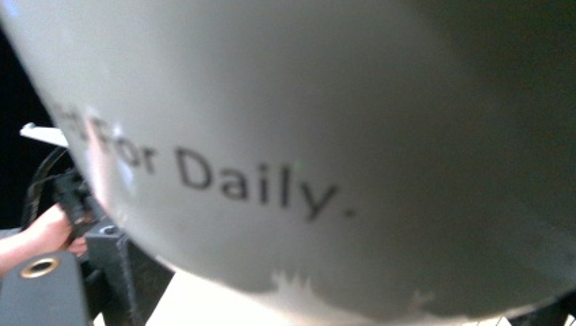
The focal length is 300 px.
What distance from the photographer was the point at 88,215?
330 mm

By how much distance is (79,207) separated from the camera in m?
0.332

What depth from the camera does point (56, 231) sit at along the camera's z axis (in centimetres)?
33.7
